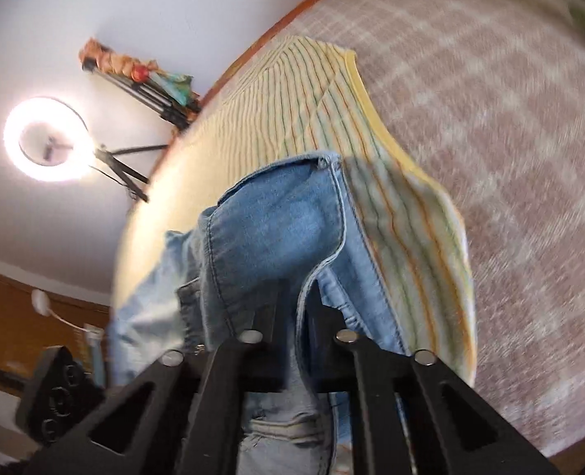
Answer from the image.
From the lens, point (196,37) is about 36.9 cm away.
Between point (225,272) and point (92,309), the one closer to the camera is point (225,272).
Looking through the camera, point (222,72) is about 45.9 cm away.
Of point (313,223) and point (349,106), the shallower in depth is point (313,223).
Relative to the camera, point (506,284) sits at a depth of 8.4 cm.
